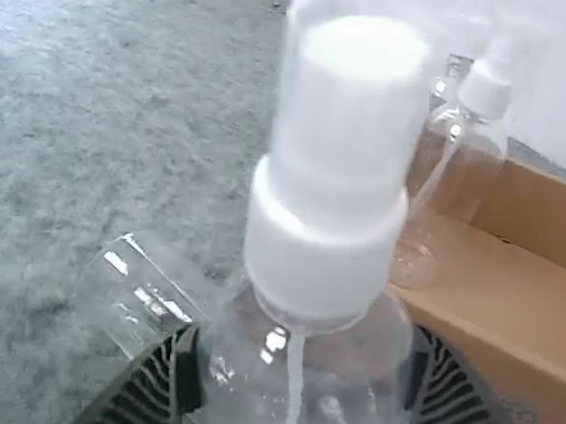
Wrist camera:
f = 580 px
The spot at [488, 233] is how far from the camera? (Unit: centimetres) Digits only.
33.9
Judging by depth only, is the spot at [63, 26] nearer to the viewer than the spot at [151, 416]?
Nope
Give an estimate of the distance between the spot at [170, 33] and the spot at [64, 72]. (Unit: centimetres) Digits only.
9.8
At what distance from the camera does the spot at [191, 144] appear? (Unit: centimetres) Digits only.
33.9
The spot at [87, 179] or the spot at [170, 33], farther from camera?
spot at [170, 33]
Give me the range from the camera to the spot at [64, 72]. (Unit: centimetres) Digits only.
37.0
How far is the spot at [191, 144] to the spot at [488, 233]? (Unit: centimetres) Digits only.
18.2
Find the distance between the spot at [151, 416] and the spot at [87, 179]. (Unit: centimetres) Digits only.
22.5
